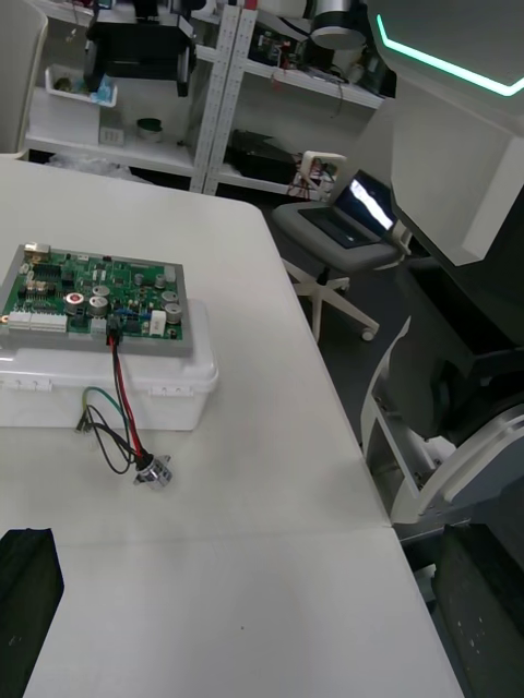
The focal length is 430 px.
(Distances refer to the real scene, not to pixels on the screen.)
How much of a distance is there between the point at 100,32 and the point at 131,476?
0.492 meters

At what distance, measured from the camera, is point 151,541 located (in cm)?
43.1

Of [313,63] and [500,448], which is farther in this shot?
[313,63]

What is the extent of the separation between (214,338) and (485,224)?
1.652 ft

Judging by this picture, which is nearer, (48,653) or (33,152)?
(48,653)

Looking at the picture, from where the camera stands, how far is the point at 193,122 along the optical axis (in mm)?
2818

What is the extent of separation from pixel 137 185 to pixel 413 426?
0.910 metres

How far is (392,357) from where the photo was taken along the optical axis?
0.458 metres

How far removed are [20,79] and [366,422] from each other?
112.5 centimetres

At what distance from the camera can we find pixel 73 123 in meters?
2.469

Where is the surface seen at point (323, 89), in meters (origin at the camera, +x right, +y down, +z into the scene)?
(0.396, -1.566, 2.577)

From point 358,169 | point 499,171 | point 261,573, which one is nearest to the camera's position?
point 499,171

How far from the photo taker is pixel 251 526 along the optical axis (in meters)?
0.474

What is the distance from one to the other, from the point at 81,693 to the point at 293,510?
26.0 cm

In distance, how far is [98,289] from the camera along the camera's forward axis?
445 mm

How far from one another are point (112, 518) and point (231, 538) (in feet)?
0.413

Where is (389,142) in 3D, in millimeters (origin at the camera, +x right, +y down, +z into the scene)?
(552, -868, 1796)

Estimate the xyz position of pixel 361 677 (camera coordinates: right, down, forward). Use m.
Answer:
(0.096, 0.308, 0.393)

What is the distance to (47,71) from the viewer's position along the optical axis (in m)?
2.301

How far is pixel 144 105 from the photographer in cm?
279.1

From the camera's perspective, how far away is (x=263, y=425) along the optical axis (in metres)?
0.589

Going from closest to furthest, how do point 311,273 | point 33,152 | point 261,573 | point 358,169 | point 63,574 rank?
point 63,574, point 261,573, point 358,169, point 311,273, point 33,152

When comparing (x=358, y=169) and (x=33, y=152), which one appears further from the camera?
(x=33, y=152)
